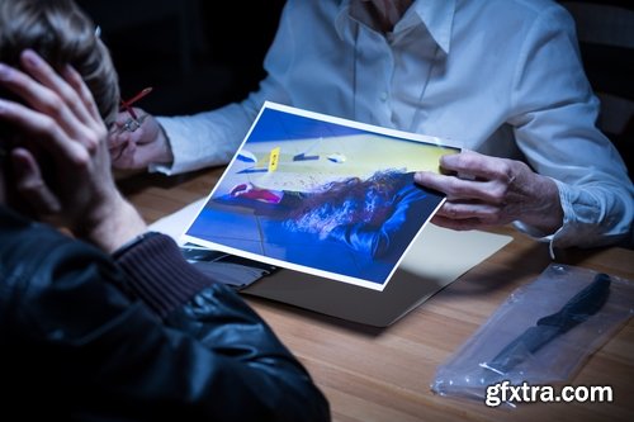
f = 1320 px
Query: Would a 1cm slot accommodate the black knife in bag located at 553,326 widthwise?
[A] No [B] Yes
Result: A
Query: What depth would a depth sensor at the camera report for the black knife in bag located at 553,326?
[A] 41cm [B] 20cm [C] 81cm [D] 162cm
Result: D
